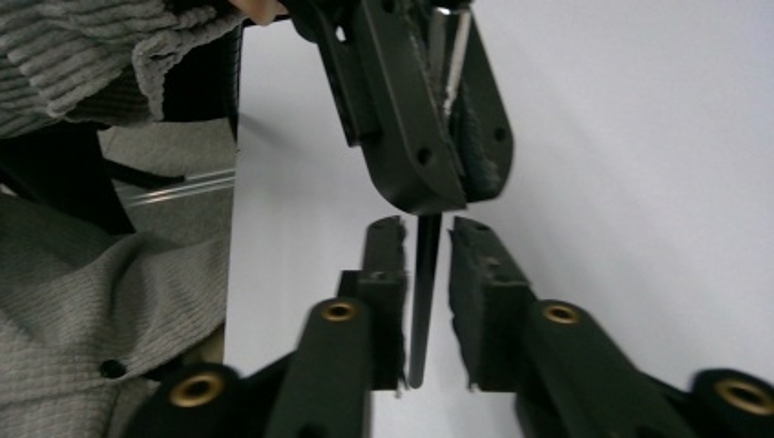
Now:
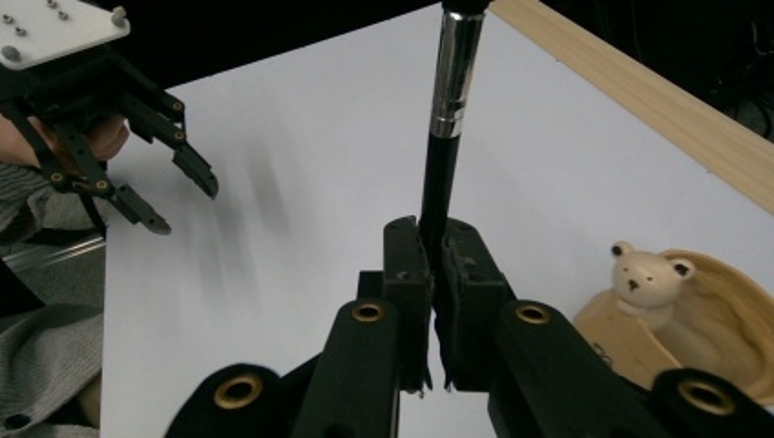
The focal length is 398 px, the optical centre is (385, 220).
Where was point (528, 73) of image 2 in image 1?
out of view
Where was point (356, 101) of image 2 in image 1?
[548, 43]
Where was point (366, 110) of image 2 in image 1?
[563, 54]
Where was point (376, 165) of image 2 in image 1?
[590, 119]
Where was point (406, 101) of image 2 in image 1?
[618, 49]
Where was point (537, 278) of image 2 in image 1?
out of view
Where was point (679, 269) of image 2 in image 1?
out of view
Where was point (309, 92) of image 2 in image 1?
[482, 28]
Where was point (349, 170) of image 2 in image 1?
[551, 121]
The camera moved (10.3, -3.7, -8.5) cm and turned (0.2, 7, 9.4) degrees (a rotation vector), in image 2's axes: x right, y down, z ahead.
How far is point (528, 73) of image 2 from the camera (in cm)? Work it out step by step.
Same point in image 1: out of view, so can't triangulate
Depth ≈ 43.3 cm
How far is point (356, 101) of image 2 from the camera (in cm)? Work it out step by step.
Same point in image 1: (548, 43)
Lens distortion: small
Corrected for the turn = (548, 43) rotated by (-0.2, -7, -9.4) degrees = (464, 32)
Shift in x = 464 - 356 = 108 px
Pixels from centre = 464 - 385 = 79 px
Depth = (focal length * move right - pixels from centre * move ahead) / shift = (398 * 10.3 - 79 * (-8.5)) / 108 = (4099.4 - (-671.5)) / 108 = 4770.9 / 108 = 44.2 cm
